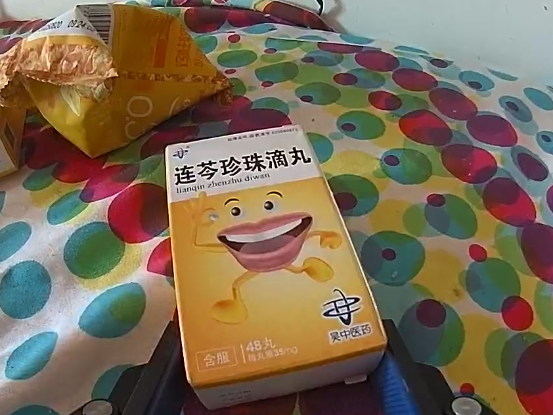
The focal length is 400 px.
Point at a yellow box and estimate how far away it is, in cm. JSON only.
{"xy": [278, 312], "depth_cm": 10.3}
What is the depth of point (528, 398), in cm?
10.9
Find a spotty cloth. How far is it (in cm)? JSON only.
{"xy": [515, 273], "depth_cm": 14.0}
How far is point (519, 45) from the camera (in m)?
0.226
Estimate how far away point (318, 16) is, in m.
0.264
